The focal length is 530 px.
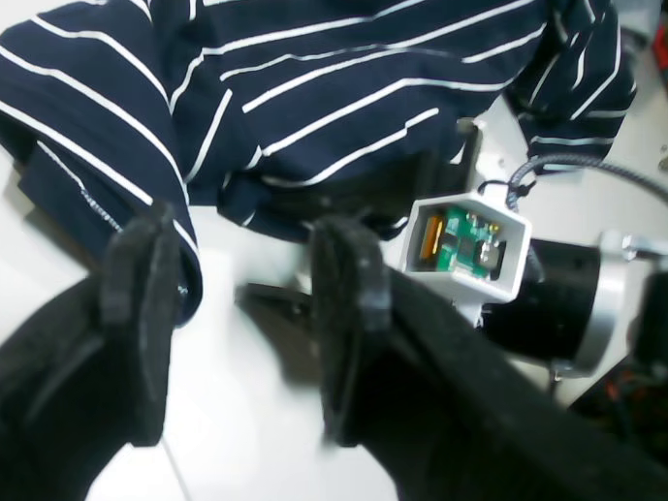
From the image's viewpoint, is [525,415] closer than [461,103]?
Yes

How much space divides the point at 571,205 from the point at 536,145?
6.0 cm

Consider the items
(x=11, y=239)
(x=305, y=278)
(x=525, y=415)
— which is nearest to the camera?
(x=525, y=415)

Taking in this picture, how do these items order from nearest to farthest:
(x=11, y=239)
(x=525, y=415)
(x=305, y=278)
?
1. (x=525, y=415)
2. (x=11, y=239)
3. (x=305, y=278)

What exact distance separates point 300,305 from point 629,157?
0.451 meters

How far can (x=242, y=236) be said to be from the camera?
11.57 inches

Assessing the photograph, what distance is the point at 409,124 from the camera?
1.139ft

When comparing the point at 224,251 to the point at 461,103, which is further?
the point at 461,103

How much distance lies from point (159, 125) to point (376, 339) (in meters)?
0.203

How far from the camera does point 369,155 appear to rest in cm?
32.4

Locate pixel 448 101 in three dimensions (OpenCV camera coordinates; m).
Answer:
(0.074, -0.100, 0.380)

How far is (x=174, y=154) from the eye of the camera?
0.824 feet

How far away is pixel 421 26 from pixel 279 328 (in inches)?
9.63

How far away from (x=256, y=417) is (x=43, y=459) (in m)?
0.206

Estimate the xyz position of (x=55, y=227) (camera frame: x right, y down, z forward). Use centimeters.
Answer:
(-13.4, -1.2, 23.8)

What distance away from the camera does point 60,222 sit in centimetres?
22.6

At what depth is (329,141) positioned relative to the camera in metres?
0.310

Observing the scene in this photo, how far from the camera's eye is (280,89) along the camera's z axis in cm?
30.8

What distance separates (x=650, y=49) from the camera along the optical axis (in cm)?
68.6

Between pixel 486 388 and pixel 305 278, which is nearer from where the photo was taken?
pixel 486 388

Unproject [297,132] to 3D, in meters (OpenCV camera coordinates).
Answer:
(-0.022, -0.066, 0.301)

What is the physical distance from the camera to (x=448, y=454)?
7.1 cm

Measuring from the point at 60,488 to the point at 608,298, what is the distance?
0.251 meters
